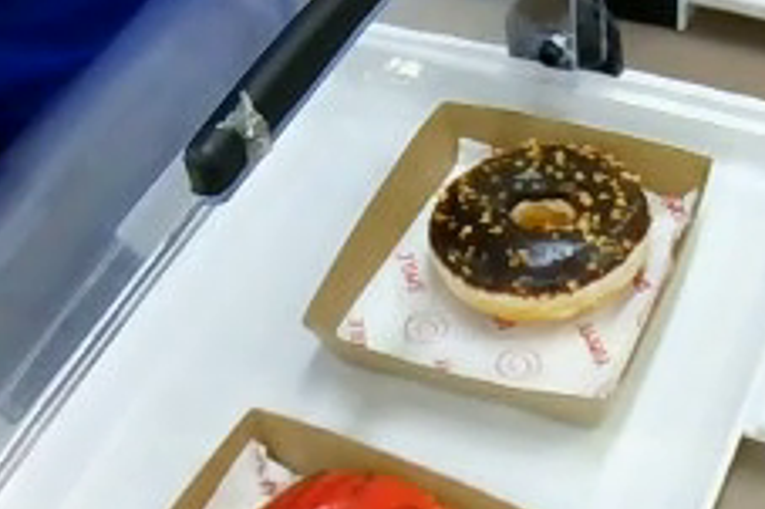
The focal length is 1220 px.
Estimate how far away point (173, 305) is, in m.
0.540
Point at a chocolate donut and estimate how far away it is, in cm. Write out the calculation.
Position in the image: (534, 230)
Endpoints: (429, 230), (648, 230)
Size in the image = 648 - 429 = 219 px
True size ≈ 9.2 cm
Depth = focal length × true size / size in the image = 1220 × 9.2 / 219 = 51.3 cm
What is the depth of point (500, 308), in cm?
48.9
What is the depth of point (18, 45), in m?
0.567
